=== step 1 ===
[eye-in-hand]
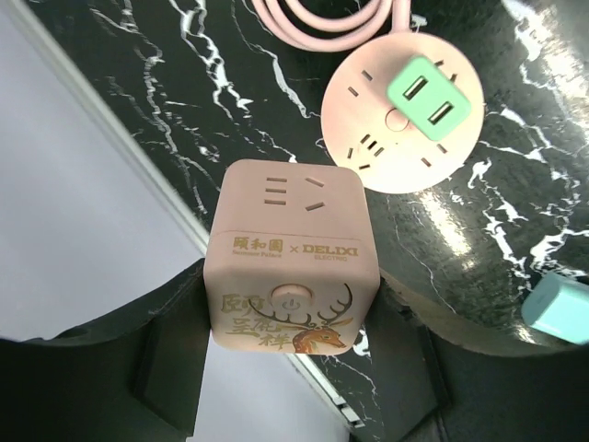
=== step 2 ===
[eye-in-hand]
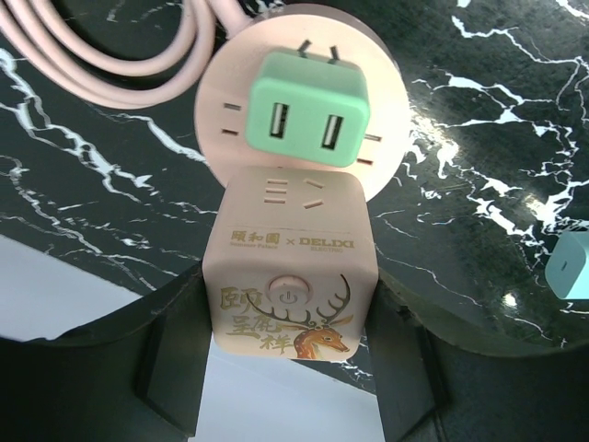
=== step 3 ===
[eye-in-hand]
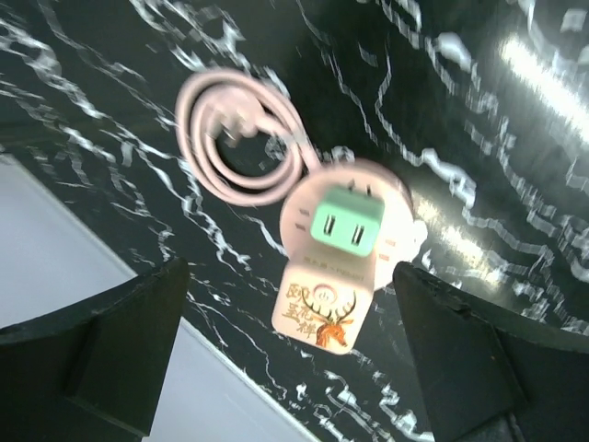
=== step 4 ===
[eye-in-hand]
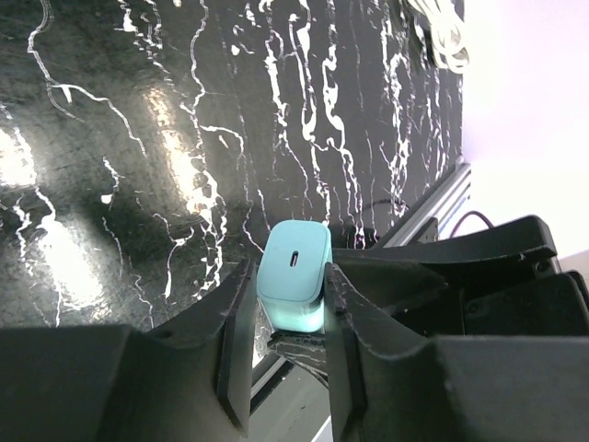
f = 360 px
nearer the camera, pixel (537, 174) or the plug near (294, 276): the plug near (294, 276)
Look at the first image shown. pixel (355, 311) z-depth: 11.8 centimetres
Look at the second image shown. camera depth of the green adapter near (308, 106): 11.6 centimetres
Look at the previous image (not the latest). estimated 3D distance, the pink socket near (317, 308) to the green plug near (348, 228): 5.4 centimetres
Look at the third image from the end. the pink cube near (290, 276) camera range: 11.1 centimetres
